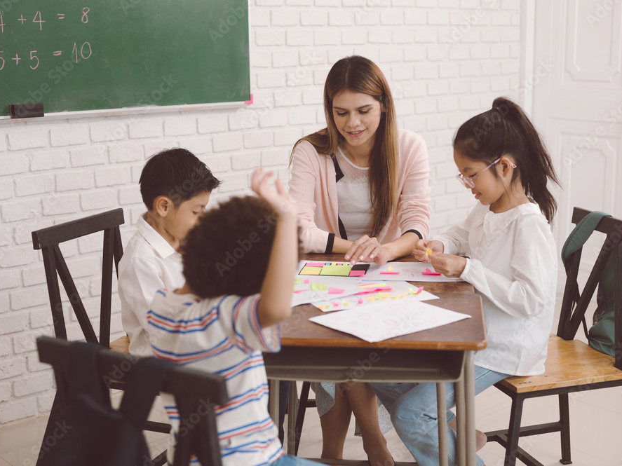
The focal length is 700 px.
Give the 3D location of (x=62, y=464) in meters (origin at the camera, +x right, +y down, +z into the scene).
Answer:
(-0.35, 0.32, 0.98)

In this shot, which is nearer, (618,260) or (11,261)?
(618,260)

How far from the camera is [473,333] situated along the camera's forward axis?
142cm

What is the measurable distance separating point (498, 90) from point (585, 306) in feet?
7.64

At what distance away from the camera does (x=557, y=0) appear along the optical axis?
3.84 m

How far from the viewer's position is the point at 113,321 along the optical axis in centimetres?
283

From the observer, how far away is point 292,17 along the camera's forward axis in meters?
3.15

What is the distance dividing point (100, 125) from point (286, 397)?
127 centimetres

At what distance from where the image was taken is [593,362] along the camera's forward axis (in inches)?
73.3

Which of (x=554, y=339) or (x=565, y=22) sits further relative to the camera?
(x=565, y=22)

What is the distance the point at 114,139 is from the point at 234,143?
545mm

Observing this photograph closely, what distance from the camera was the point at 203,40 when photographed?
9.39ft

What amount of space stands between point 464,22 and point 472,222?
2138 mm

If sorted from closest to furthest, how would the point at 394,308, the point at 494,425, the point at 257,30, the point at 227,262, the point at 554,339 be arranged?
the point at 227,262, the point at 394,308, the point at 554,339, the point at 494,425, the point at 257,30

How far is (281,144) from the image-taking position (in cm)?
321

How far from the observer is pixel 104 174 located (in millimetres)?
2692

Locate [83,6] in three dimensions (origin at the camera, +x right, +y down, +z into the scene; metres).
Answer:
(-0.82, -0.81, 2.51)

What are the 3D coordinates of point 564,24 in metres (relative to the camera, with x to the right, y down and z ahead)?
(1.40, -1.15, 3.82)

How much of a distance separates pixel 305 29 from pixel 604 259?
71.6 inches

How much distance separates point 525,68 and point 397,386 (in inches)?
111

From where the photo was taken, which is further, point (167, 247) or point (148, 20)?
point (148, 20)

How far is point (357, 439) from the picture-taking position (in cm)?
246

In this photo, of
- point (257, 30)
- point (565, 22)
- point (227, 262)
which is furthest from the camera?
point (565, 22)
